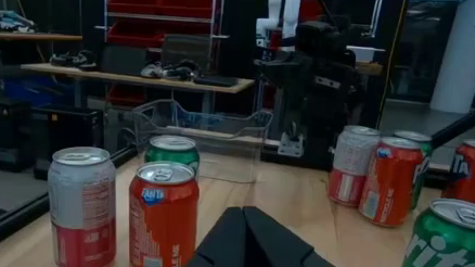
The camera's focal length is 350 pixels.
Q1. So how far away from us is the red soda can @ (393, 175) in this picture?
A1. ~48.4 centimetres

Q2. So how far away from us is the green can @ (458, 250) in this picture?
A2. ~26.6 centimetres

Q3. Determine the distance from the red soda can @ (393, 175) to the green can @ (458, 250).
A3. ~23.3 centimetres

